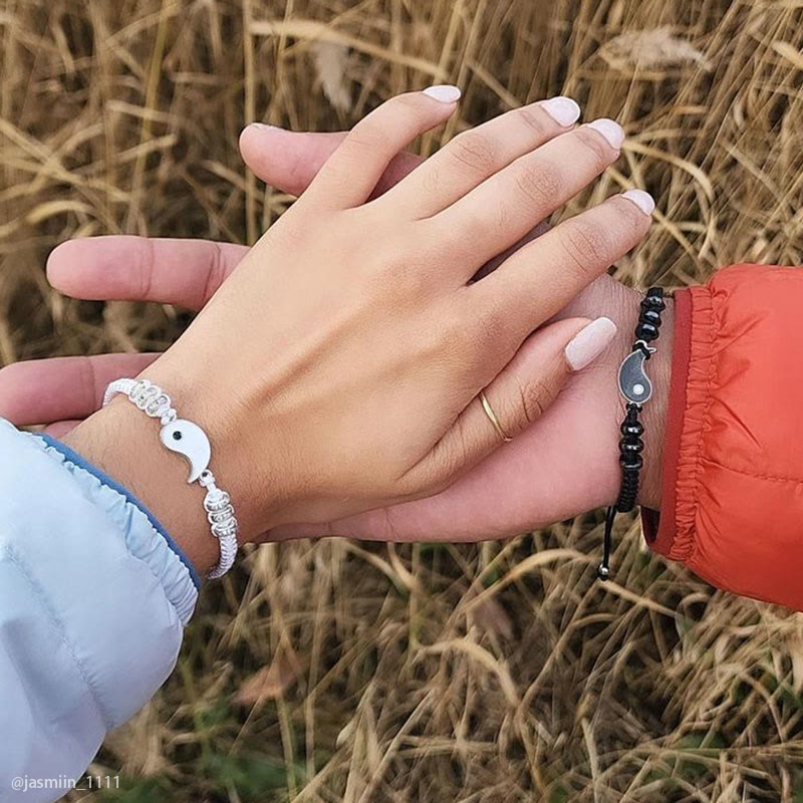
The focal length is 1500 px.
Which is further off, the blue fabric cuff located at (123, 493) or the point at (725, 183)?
the point at (725, 183)
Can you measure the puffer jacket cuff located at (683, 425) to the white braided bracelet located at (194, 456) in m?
0.139 m
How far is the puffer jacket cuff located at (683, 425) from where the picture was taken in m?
0.430 m
